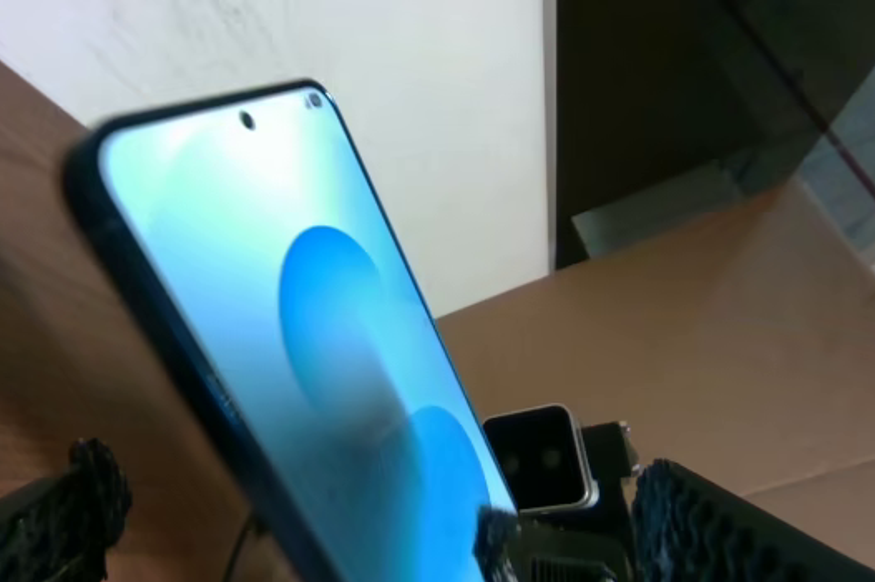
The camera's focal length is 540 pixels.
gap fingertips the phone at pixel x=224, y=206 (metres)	0.06
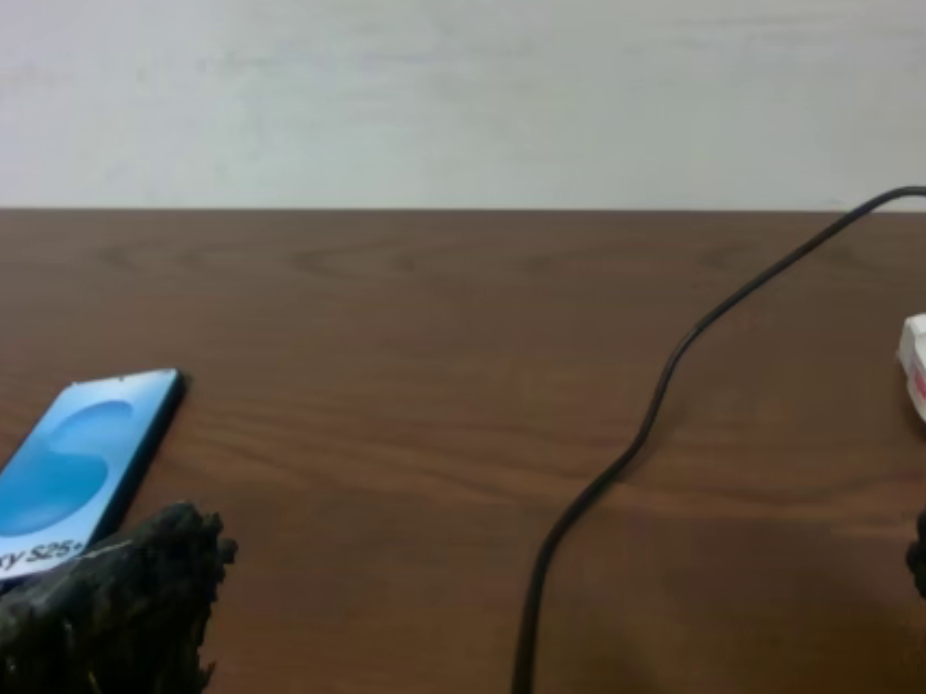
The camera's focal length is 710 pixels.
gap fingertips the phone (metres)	0.35
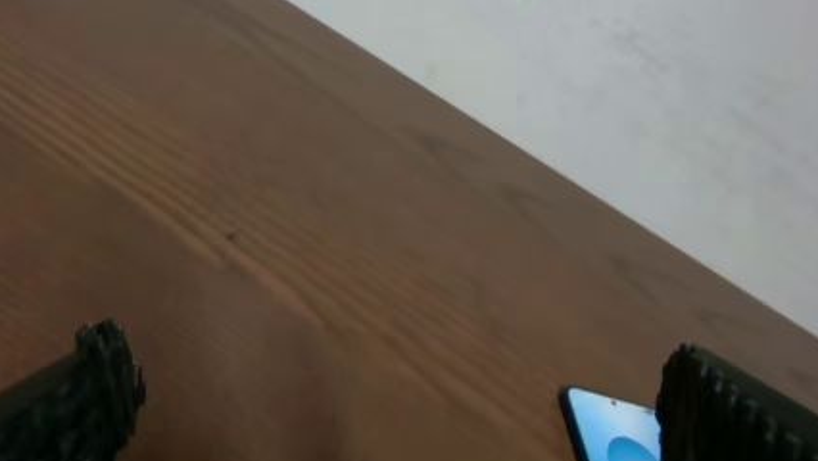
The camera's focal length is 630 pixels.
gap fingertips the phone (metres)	0.31
